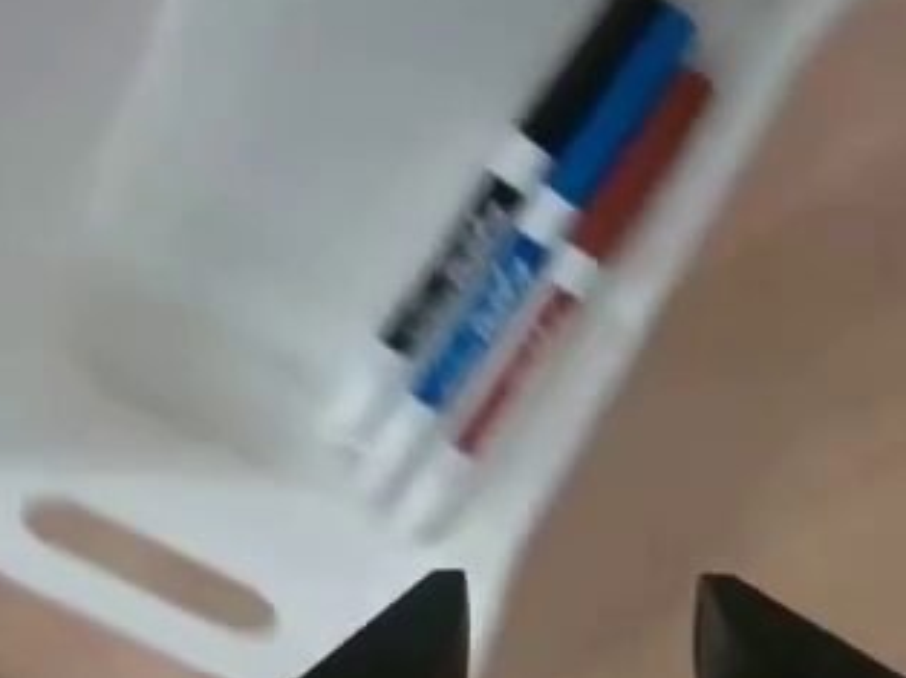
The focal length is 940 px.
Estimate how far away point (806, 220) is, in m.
0.224
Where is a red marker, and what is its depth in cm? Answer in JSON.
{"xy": [650, 160], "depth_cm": 21.3}
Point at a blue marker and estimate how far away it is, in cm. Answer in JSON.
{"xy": [656, 59], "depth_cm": 20.5}
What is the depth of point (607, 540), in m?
0.255
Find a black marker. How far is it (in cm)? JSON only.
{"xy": [558, 111], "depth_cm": 20.9}
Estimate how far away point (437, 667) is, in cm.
8.0
